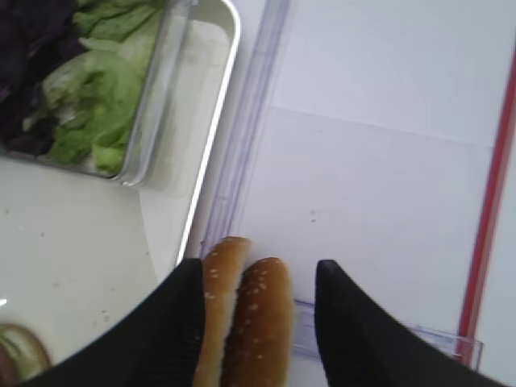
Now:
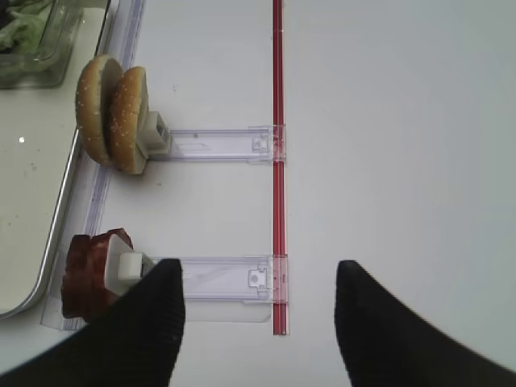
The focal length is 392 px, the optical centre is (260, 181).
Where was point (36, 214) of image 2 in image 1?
out of view
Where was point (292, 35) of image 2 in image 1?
out of view
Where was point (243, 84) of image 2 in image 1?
[425, 235]
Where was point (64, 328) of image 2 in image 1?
out of view
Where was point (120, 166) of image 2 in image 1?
out of view
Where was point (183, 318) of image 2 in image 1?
on the gripper
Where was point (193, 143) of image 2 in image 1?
hidden
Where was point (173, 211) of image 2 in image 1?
out of view
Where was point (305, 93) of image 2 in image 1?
out of view
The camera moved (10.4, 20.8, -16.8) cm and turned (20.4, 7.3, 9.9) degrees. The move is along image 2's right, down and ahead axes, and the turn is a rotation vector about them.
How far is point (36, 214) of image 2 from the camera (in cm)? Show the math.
In image 1: out of view, so can't triangulate
Depth by eye: about 35.0 cm
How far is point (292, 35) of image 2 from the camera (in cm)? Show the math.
In image 1: out of view, so can't triangulate
Depth by eye: about 43.6 cm
